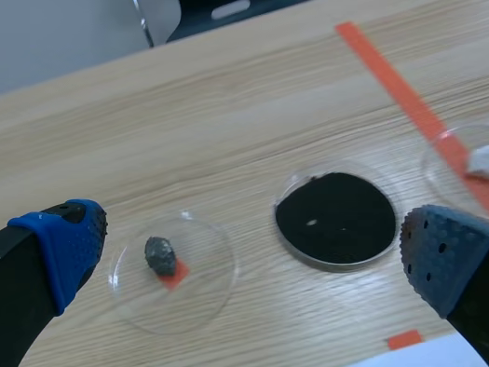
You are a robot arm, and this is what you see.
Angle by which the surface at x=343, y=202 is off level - 2 deg
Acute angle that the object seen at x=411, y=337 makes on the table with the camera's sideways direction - 16 deg
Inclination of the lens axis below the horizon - 51 deg
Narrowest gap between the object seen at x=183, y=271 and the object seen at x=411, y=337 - 135 mm
